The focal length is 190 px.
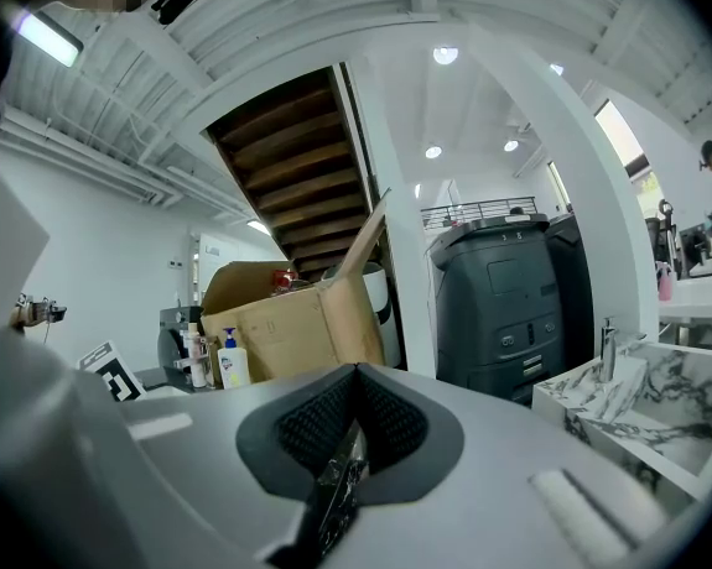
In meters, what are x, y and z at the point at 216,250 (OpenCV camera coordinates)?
(-2.220, -0.519, 2.545)

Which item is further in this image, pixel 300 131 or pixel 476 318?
pixel 300 131

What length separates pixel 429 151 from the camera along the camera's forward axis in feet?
15.281

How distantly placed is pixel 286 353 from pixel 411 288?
1.438ft

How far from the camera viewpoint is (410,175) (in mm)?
5360

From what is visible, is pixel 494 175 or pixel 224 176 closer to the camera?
pixel 224 176

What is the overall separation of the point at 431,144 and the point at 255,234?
5.376 m

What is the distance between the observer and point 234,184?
205.4cm

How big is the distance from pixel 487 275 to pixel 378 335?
20.89 inches

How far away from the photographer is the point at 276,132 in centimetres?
134.2

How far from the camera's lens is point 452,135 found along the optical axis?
4.080 metres

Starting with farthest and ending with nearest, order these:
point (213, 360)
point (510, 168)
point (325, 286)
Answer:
point (510, 168) > point (213, 360) > point (325, 286)

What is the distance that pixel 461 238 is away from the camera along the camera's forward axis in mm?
680

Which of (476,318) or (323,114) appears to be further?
(323,114)

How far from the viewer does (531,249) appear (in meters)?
0.609

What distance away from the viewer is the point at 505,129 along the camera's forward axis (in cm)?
351.3

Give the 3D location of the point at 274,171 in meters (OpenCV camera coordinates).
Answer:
(-0.817, -1.119, 1.595)

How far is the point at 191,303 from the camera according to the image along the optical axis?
6.936 ft

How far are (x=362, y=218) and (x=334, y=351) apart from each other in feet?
6.176

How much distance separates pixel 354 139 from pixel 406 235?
1.364m

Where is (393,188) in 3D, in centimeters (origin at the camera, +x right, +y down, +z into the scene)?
(14.3, -36.8, 66.1)

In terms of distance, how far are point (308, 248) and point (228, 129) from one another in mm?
1643

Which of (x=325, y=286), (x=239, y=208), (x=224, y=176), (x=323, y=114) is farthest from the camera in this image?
(x=239, y=208)
